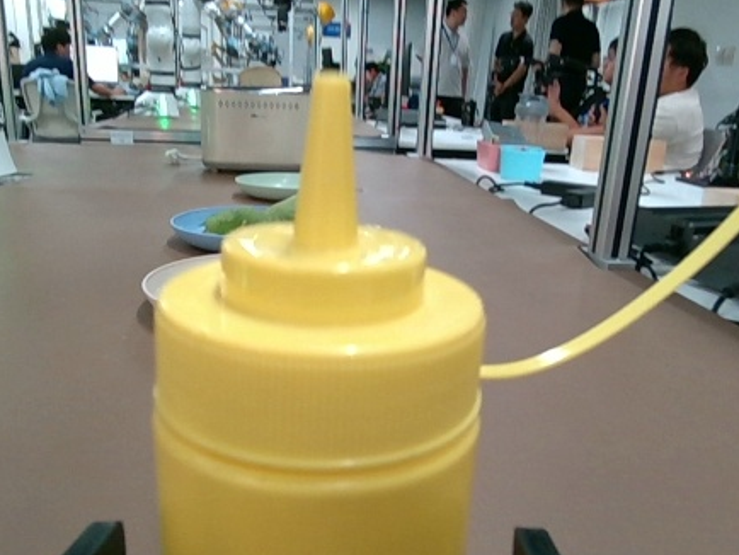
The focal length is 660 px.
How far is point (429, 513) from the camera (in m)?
0.125
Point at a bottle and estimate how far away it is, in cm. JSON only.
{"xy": [320, 354], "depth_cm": 11.0}
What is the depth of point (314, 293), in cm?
11.3
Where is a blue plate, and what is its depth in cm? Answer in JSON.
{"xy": [188, 223], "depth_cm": 85.0}
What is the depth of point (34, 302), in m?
0.590
